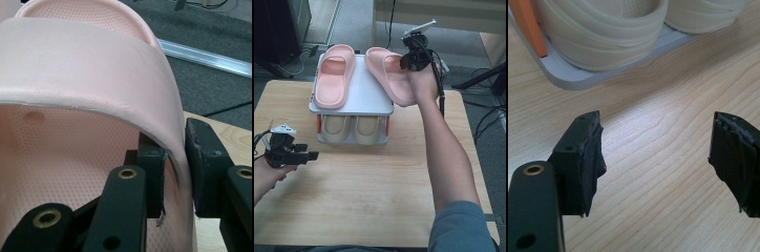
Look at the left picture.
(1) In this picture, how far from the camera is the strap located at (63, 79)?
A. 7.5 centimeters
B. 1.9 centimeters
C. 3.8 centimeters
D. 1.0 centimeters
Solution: A
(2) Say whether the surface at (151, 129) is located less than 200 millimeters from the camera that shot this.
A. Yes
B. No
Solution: A
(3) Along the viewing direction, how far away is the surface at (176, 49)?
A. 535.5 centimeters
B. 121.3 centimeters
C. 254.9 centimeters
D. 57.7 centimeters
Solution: B
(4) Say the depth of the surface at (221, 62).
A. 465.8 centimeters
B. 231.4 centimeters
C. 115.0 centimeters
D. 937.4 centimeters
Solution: C
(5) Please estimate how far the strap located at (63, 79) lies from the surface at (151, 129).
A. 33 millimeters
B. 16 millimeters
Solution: A
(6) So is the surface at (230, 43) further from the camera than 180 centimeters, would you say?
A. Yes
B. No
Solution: B
